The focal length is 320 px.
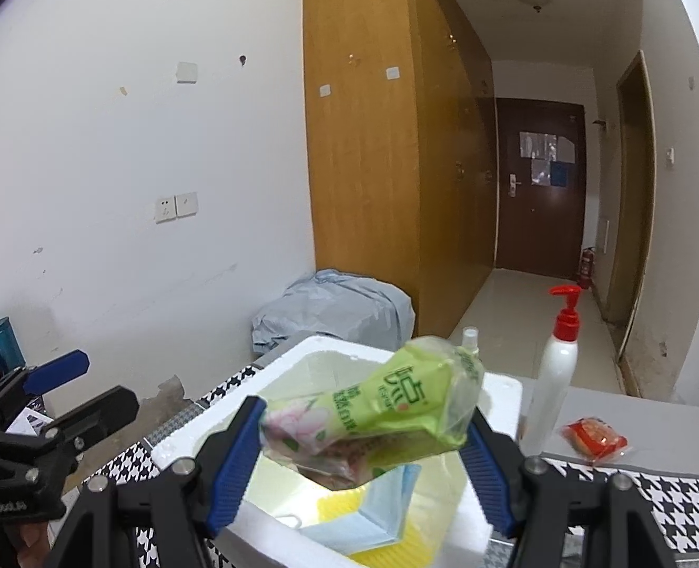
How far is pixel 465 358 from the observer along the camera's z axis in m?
0.09

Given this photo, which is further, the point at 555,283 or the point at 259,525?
the point at 555,283

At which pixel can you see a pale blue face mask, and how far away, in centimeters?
(380, 522), 20.1 centimeters

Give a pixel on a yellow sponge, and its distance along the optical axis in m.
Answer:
(395, 556), 0.174 m

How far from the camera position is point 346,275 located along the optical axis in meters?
1.63

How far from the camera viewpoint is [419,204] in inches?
52.63

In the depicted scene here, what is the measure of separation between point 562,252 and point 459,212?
6.813 feet

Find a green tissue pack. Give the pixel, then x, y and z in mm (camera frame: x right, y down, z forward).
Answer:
(380, 406), at (8, 34, 84)

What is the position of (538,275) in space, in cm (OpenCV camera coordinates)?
(219.2, -14.8, 330.5)

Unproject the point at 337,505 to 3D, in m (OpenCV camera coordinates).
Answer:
(-0.012, 0.190, 0.231)

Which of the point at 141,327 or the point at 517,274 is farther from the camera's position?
the point at 517,274

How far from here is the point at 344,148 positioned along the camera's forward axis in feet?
4.73

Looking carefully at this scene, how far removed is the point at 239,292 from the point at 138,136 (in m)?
0.77

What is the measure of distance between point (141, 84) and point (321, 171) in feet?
3.19

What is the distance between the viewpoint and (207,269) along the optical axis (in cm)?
117.7

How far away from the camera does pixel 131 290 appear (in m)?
0.91

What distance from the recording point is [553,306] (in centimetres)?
246.1

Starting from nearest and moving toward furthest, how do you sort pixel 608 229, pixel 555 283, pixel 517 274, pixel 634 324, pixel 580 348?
pixel 634 324 → pixel 580 348 → pixel 608 229 → pixel 555 283 → pixel 517 274

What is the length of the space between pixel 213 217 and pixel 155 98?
0.54m

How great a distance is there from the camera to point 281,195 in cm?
145.8
